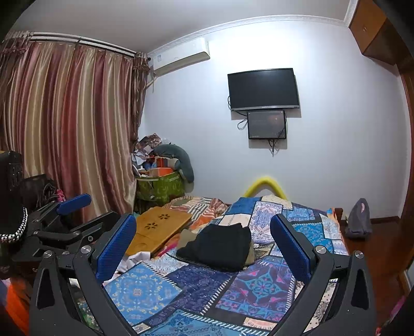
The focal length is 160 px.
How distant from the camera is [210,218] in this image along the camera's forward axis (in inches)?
44.14

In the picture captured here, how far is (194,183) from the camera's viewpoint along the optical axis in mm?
2045

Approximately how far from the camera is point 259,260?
1.569 ft

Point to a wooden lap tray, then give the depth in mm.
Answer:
(158, 230), 853 mm

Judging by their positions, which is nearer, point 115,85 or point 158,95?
point 115,85

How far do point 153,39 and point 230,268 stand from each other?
2.62m

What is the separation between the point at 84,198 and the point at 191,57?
2.07 metres

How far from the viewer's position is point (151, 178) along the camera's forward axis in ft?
5.73

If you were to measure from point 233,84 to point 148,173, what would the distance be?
4.571 ft

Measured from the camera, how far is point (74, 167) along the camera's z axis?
1229mm

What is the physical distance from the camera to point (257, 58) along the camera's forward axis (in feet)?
4.53

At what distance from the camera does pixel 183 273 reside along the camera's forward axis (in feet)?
1.53

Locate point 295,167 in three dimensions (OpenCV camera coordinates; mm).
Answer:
(959, -48, 1463)

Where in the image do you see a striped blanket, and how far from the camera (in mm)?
[204, 206], 1229 mm

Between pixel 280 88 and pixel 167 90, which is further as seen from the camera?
pixel 167 90

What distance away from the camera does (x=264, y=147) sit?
157.3 centimetres

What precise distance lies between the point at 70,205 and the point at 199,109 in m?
1.86

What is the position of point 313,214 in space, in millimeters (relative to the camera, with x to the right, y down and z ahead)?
(609, 232, 703)

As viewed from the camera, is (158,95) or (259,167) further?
(158,95)
